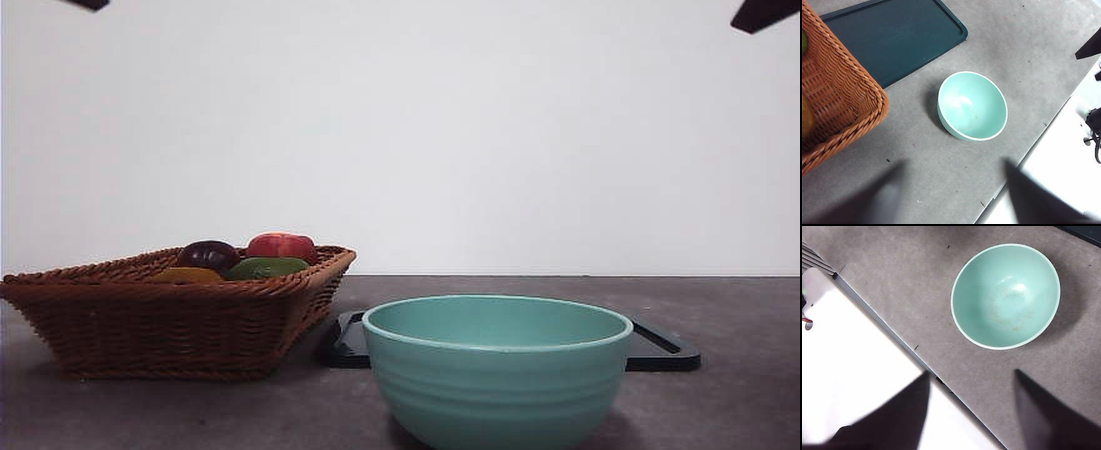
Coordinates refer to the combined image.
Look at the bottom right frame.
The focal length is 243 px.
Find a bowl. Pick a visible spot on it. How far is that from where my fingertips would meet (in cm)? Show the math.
Where the fingertips would meet: at (972, 377), depth ~ 12.3 cm
Bowl: at (1005, 295), depth ~ 31.5 cm
Forward = object depth - fingertip depth = 31.5 - 12.3 = 19.2 cm
Right of the fingertips ~ 4.4 cm
Down from the fingertips ~ -6.1 cm
Straight-line distance = sqrt(forward**2 + right**2 + down**2) = sqrt(19.2**2 + 4.4**2 + (-6.1)**2) = 20.6 cm
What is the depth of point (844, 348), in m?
0.391
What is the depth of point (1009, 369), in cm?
29.6
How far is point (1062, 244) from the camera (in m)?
0.308
